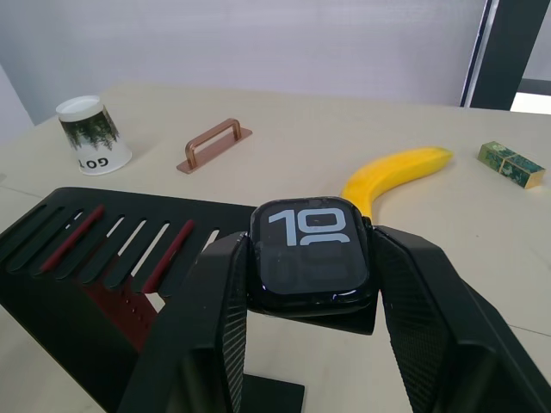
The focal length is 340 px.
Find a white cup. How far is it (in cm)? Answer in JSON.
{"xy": [92, 132], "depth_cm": 45.7}
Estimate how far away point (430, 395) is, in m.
0.06
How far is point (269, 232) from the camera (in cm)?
9.9
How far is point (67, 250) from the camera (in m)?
0.12
